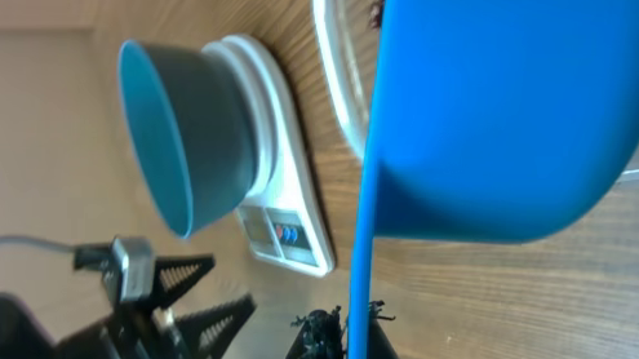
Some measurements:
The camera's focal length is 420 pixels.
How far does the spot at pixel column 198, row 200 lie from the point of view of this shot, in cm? about 31.6 centimetres
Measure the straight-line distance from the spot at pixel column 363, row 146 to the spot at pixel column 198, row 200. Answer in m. about 0.174 metres
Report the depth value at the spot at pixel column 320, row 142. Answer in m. about 0.341 metres
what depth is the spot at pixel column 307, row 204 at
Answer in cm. about 35.1 centimetres
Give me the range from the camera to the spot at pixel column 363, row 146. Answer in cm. about 18.3 centimetres
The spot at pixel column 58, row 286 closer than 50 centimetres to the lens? no
